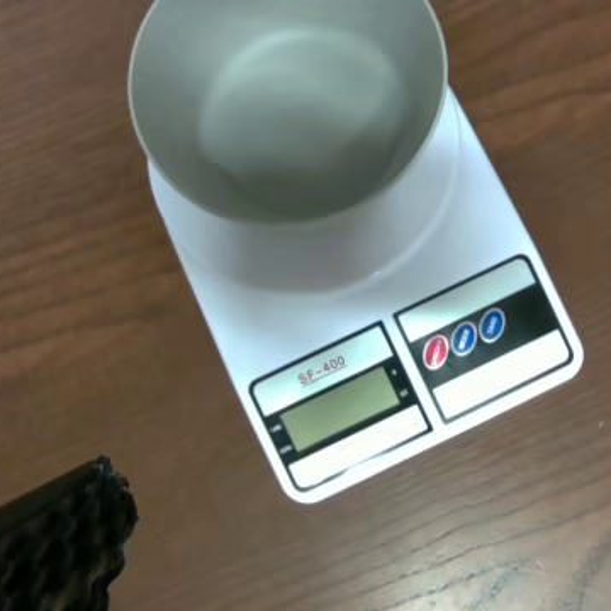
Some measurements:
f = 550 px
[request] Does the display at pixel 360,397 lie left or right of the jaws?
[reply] left
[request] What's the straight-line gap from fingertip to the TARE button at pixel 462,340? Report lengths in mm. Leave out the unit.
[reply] 163
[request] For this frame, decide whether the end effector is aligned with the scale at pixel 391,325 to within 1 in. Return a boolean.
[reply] false
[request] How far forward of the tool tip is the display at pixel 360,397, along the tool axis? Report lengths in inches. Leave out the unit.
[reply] 5.4
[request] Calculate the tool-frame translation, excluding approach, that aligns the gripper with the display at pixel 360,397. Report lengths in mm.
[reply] 11 to the left, then 76 down
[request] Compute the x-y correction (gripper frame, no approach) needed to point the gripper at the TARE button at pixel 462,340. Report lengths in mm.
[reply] 35 to the right, then 53 down
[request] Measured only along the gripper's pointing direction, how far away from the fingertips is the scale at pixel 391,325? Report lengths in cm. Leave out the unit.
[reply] 15.3
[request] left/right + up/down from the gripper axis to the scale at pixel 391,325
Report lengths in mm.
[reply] 3 to the right, then 47 down
